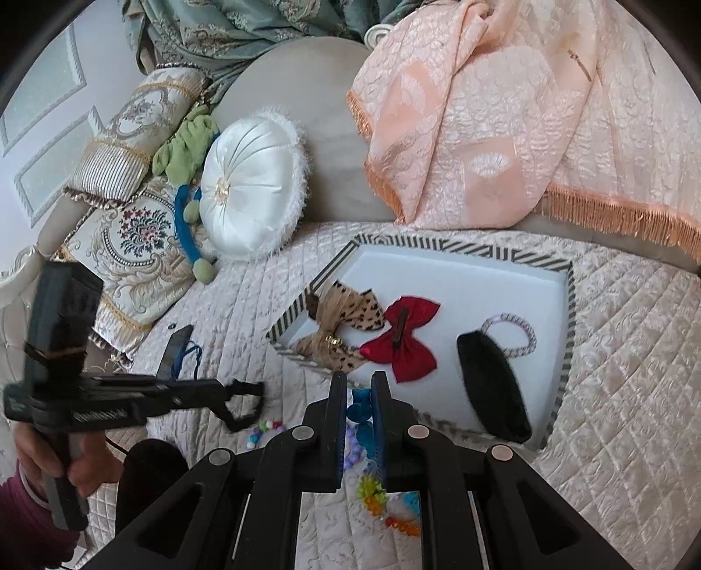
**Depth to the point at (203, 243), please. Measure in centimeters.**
69.4 cm

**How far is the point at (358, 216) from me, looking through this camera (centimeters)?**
60.2 cm

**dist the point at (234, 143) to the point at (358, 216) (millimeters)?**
345 mm

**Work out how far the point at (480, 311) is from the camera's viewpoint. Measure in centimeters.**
28.5 cm

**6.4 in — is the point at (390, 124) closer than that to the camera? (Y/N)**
N

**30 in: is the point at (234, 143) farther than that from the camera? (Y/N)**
N

